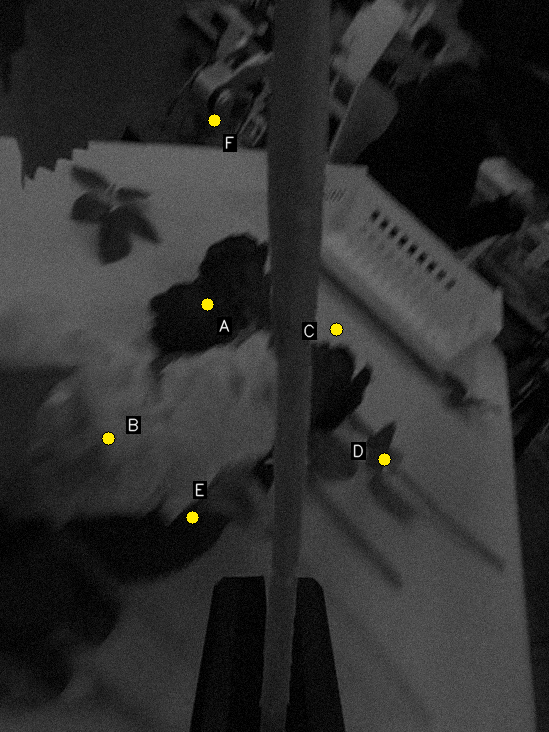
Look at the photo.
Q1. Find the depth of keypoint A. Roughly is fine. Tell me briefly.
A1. I'd say 37 cm.

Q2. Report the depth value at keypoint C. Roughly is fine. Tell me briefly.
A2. The depth is 62 cm.

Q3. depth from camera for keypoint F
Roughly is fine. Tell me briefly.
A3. Around 204 cm.

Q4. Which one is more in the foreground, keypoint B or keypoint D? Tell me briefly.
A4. Closer: keypoint B

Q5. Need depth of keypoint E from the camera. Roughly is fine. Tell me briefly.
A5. Its depth is about 23 cm.

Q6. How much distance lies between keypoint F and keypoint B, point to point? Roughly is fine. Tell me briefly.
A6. Estimated: 217 cm.

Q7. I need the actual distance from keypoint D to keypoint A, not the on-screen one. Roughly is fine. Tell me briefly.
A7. That's roughly 23 cm.

